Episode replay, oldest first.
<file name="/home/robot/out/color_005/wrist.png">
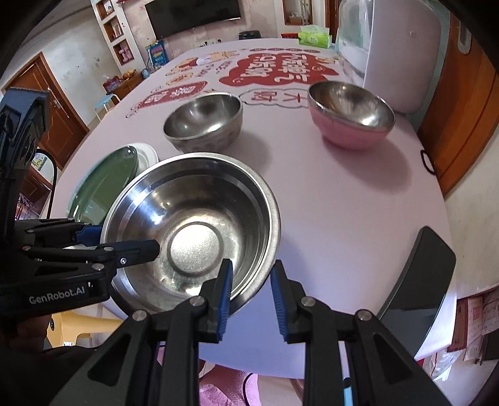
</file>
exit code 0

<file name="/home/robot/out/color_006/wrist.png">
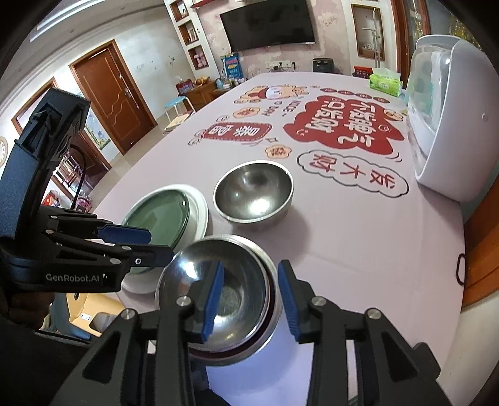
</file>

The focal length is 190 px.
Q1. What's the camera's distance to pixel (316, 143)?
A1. Pixel (316, 143) sits about 37.5 cm away.

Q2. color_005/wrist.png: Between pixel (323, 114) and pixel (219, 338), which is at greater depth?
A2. The farther one is pixel (323, 114).

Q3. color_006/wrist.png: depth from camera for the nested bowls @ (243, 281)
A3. It's about 18.3 cm away.

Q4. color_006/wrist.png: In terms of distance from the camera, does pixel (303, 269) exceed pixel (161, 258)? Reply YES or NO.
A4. YES

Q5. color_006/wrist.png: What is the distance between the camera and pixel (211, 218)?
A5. About 31.7 cm from the camera.

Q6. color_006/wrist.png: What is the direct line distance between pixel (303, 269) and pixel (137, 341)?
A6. My estimate is 20.9 cm.

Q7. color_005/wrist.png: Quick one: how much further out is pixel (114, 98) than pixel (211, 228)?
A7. Looks like 145.6 cm.

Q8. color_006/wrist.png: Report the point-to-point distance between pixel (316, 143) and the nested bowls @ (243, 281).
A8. That's roughly 32.9 cm.

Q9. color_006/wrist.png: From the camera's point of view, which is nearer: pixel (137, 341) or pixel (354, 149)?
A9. Pixel (137, 341) is the nearer one.

